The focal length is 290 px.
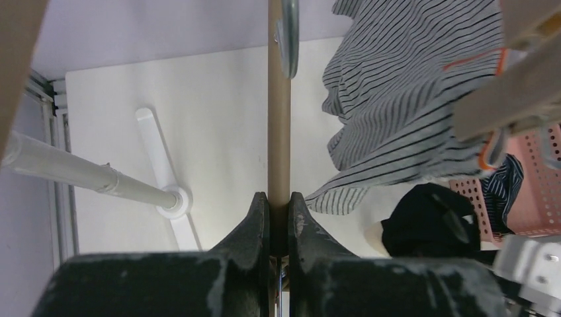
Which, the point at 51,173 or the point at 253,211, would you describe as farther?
the point at 51,173

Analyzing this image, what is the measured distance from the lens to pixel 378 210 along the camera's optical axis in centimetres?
55.5

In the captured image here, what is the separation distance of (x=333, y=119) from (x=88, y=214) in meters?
0.478

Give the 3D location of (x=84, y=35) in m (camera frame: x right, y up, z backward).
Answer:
(-0.330, 0.205, -0.466)

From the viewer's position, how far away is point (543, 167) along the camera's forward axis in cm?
58.6

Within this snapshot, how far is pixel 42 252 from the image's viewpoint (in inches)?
18.71

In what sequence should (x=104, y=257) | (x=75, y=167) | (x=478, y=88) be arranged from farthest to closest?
(x=75, y=167) → (x=478, y=88) → (x=104, y=257)

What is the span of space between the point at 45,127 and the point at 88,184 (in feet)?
1.415

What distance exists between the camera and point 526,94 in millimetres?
103

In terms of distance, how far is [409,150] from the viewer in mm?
164

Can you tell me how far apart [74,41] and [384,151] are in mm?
543

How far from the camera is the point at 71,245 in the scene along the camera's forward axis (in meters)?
0.475

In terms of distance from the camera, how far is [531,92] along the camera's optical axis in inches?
3.98

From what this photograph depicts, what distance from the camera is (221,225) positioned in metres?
0.509

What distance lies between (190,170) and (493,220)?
1.911ft

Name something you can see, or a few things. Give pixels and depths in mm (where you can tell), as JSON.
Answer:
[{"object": "grey-and-white striped underwear", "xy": [403, 99]}, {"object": "white rack pole", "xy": [79, 175], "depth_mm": 208}]

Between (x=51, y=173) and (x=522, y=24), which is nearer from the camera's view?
(x=522, y=24)

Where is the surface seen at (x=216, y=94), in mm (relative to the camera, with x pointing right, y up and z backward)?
(-135, 129, -565)
